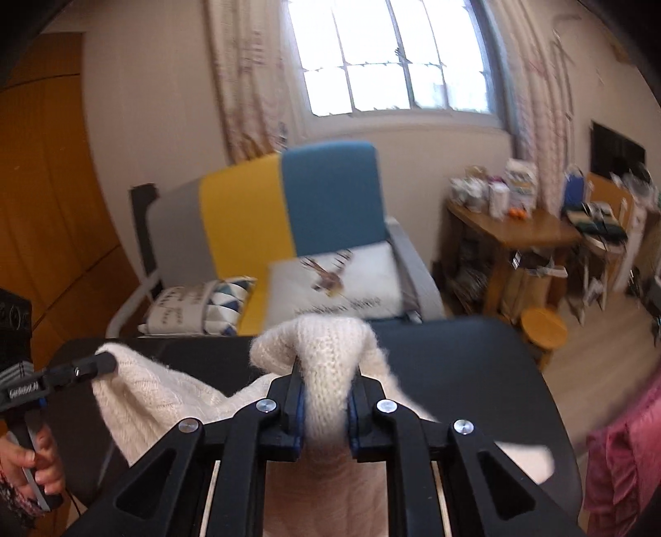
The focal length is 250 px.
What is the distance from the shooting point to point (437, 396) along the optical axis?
1.217 feet

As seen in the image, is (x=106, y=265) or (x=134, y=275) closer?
(x=106, y=265)

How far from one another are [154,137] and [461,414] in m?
1.65

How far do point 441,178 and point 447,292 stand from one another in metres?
0.60

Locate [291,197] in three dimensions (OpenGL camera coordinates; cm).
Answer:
(-12.9, 34.9, -93.2)

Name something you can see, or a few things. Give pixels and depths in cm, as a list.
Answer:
- cluttered wooden desk [512,231]: 74.8 cm
- deer cushion [343,285]: 82.0 cm
- sweater [326,355]: 9.9 cm
- small stool [541,331]: 72.3 cm
- table [475,372]: 38.9 cm

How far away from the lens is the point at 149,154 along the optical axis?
101.4cm

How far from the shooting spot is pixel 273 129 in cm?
91.1

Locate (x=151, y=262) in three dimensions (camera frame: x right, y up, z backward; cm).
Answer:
(-94.4, 14.2, -115.6)

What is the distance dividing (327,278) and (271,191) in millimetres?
414

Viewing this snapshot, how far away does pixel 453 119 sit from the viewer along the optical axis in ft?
3.18

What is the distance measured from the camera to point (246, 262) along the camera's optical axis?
3.399 feet

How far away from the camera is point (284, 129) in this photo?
38.79 inches

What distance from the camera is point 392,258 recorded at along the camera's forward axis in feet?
2.84

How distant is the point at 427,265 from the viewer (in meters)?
1.36

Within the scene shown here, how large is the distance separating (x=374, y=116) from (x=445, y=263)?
0.86 meters

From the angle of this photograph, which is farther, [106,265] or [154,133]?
[106,265]
